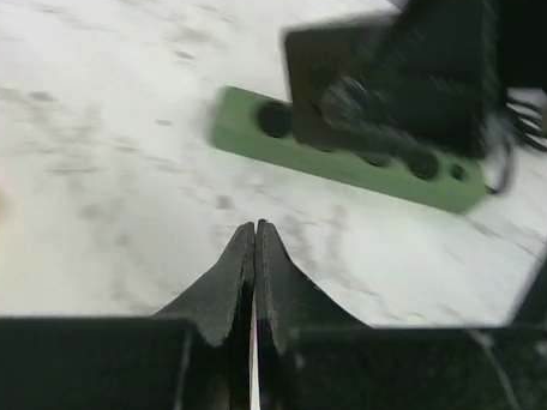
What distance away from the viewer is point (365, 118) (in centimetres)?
19.5

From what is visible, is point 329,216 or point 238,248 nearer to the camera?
point 238,248

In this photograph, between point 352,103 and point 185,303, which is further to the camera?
point 352,103

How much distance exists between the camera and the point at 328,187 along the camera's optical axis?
402 mm

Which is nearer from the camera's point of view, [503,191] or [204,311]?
[204,311]

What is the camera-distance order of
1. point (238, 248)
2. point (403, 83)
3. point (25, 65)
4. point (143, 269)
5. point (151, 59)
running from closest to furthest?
point (238, 248) < point (403, 83) < point (143, 269) < point (25, 65) < point (151, 59)

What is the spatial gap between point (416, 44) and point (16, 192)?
278 millimetres

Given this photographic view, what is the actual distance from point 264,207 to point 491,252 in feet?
0.69

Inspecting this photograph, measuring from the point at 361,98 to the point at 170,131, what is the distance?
8.76 inches

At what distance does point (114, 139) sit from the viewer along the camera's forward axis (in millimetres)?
359

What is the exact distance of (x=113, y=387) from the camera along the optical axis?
0.03 meters

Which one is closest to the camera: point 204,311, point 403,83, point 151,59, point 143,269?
point 204,311

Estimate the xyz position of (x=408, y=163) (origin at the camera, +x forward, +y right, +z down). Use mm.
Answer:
(402, 115, -36)

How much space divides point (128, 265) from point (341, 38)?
0.683ft

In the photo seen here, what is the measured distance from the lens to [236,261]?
0.363 ft

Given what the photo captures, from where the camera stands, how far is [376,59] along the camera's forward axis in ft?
0.58

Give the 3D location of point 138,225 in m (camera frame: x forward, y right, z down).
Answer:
(0.333, -0.096, 0.015)

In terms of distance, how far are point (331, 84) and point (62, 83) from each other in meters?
0.25

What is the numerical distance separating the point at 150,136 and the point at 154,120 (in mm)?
16

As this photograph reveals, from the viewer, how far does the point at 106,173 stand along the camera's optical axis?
1.128 ft

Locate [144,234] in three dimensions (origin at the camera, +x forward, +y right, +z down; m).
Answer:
(0.333, -0.091, 0.021)

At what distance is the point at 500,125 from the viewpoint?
0.15 meters

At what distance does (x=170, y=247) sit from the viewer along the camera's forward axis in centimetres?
33.4
